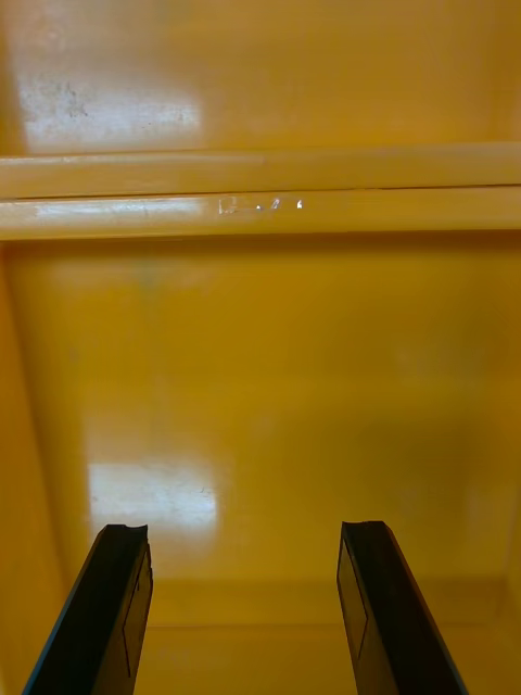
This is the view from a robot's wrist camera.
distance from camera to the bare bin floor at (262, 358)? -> around 24.1 centimeters
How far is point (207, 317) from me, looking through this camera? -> around 23.6 centimeters
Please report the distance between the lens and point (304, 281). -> around 22.9 centimeters
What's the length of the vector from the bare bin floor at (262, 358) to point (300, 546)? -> around 13.1 centimeters
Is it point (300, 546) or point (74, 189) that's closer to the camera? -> point (74, 189)
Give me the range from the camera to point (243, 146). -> around 21.4 centimeters
